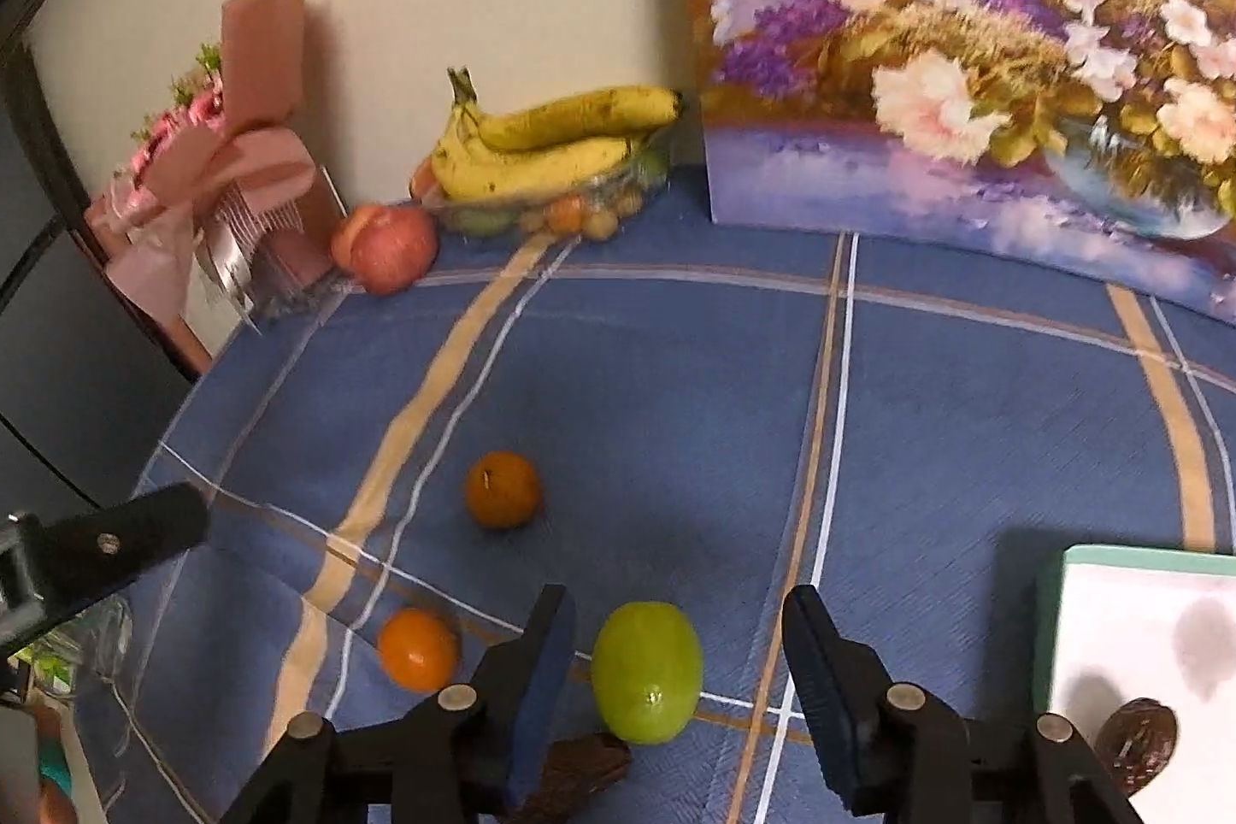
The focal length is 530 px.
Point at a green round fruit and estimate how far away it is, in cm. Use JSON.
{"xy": [645, 657], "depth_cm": 16.2}
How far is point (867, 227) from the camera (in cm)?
30.7
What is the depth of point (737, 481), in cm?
22.7
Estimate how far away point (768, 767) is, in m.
0.163
